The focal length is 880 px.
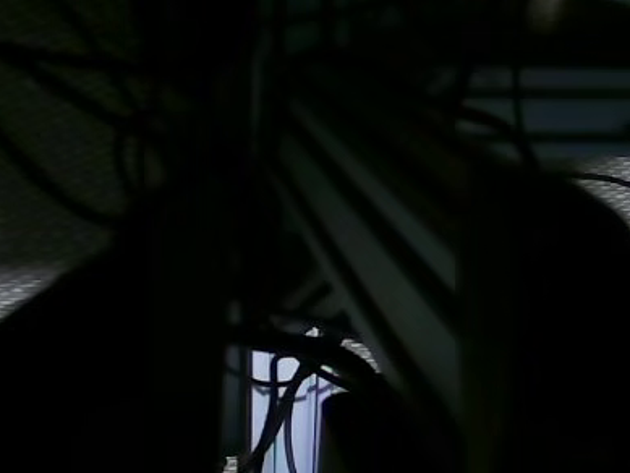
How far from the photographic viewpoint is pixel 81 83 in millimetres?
541

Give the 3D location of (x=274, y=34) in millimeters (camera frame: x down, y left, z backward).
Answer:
(-109, 21, -495)

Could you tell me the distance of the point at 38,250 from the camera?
571 mm

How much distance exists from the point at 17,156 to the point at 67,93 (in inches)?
1.98

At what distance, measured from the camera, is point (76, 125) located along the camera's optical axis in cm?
54.9

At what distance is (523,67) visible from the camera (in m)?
0.518

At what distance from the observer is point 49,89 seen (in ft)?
1.775

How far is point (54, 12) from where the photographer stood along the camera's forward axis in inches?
20.79

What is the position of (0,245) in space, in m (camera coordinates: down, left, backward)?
(0.007, 0.196, -0.568)

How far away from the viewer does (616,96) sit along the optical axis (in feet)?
1.724

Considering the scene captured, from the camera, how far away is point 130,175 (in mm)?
561

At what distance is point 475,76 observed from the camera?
517 millimetres

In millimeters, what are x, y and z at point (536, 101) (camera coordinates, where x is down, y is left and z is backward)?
(-79, -132, -521)
